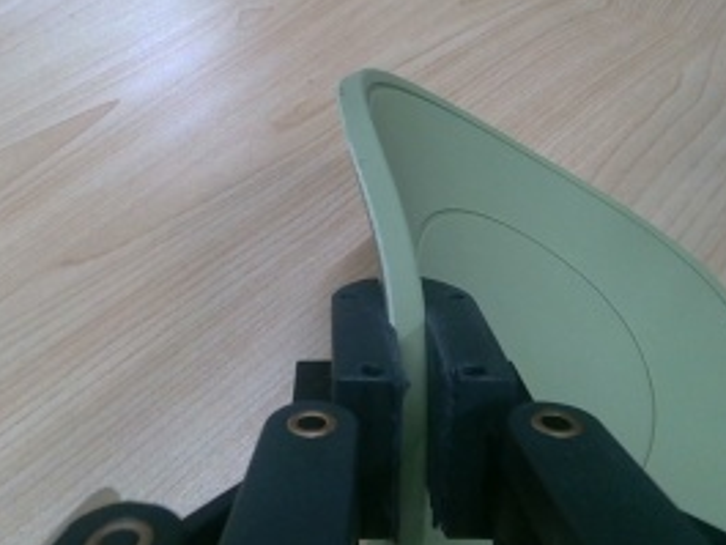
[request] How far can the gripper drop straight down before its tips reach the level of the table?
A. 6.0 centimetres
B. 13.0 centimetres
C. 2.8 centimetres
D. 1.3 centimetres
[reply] A.
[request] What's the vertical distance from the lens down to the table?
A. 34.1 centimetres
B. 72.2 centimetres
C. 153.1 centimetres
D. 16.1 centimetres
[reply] D.
